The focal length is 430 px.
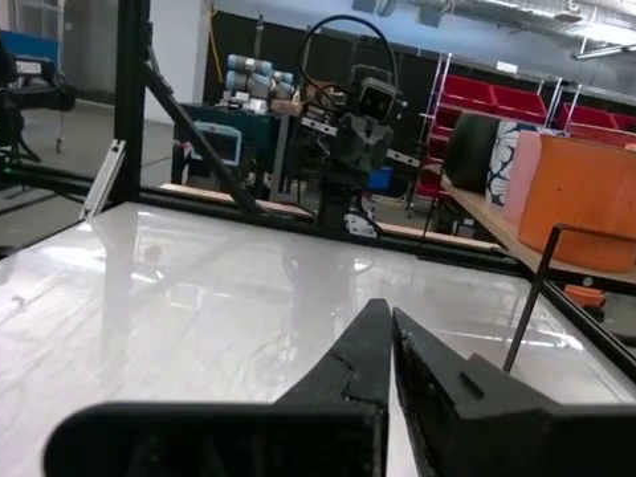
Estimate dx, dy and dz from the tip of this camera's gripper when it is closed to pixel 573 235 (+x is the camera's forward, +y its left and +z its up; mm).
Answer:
(226, -189, 22)

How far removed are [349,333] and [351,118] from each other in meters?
0.525

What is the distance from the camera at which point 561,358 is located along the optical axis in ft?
1.628

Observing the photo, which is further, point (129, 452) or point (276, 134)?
point (276, 134)

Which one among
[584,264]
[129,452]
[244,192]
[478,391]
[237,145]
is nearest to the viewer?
[129,452]

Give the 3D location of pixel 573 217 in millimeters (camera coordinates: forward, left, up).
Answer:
(343, -212, 17)

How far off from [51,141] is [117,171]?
460.6cm

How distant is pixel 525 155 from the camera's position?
0.440 metres

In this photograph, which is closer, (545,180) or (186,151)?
(545,180)

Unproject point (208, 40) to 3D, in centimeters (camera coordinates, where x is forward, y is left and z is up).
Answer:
(500.5, 125.2, 228.1)

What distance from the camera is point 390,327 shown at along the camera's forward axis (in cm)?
8.7

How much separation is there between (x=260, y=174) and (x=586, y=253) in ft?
8.778

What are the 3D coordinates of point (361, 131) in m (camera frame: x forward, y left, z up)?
(0.562, -0.057, 0.140)

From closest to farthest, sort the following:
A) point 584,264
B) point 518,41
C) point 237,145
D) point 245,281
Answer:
point 584,264, point 245,281, point 237,145, point 518,41

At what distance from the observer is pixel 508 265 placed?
760 mm

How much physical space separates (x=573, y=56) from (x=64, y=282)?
5533mm

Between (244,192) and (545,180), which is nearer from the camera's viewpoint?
(545,180)

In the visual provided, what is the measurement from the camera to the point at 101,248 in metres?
0.566

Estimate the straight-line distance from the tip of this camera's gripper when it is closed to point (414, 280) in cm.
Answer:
56.4

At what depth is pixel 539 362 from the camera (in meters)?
0.481

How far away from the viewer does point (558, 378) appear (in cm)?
45.3

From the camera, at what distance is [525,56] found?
4647 millimetres

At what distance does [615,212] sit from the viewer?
0.331 meters

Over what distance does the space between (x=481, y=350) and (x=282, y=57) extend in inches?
184.10

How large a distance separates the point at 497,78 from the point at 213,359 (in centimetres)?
455.0

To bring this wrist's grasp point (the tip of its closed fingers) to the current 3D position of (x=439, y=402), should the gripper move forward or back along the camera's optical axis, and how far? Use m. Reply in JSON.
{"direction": "back", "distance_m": 0.043}

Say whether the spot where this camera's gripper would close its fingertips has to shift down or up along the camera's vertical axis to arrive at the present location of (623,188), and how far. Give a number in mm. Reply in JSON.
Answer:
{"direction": "up", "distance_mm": 59}
